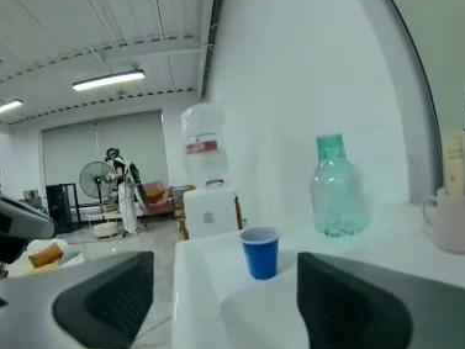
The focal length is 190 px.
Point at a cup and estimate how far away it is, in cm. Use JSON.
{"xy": [258, 254], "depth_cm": 28.4}
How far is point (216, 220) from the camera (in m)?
0.986
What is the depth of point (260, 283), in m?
0.270
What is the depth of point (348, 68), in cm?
44.2
